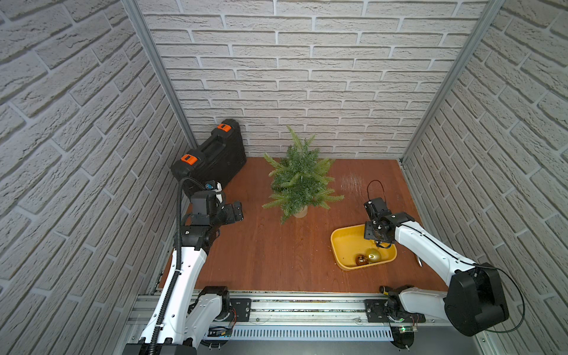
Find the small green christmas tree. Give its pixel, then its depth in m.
(297, 182), 0.828 m
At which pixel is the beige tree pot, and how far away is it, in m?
(303, 212), 0.970 m
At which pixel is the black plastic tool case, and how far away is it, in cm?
(218, 157), 93.5 cm
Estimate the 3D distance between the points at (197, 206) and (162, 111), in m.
0.594
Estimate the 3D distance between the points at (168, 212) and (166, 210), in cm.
1.7
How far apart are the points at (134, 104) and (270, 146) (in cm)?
64.4
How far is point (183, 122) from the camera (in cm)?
104.9
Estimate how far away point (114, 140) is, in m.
0.655
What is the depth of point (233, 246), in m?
0.909
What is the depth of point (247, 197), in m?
1.063
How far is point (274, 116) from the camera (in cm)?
106.8
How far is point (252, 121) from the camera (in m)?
1.087
